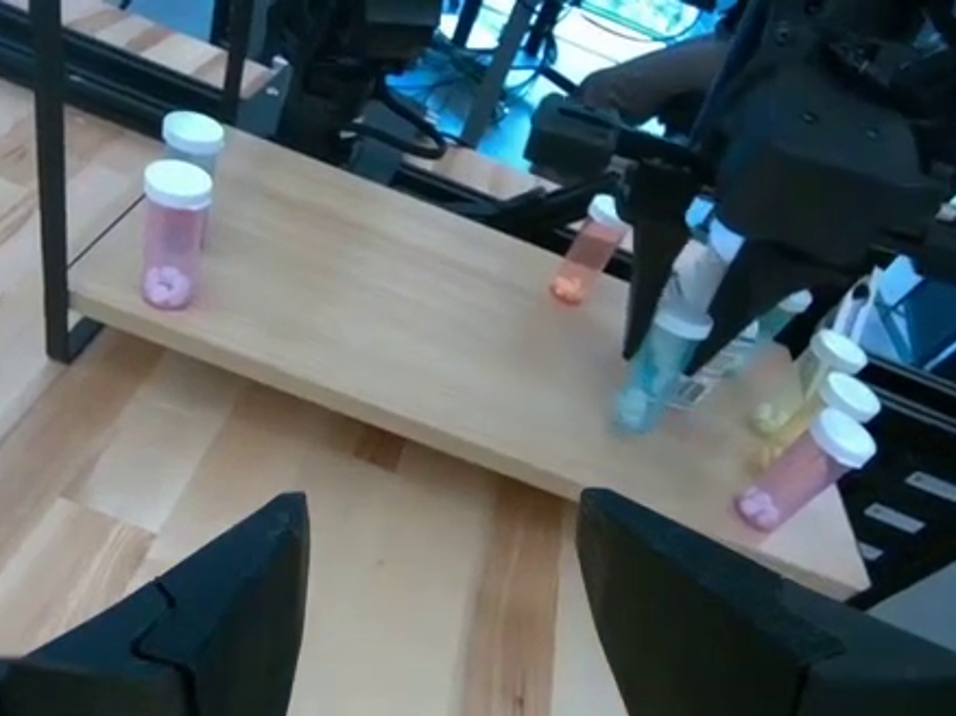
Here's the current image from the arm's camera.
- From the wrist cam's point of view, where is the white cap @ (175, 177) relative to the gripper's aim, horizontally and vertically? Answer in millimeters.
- left 92 millimetres and up 42 millimetres
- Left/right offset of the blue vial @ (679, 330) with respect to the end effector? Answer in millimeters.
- right 121 millimetres
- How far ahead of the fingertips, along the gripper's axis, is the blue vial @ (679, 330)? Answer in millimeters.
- 204 millimetres
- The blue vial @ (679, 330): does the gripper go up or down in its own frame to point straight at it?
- down
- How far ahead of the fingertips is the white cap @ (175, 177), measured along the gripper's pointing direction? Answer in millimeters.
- 198 millimetres
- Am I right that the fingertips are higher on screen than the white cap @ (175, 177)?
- no
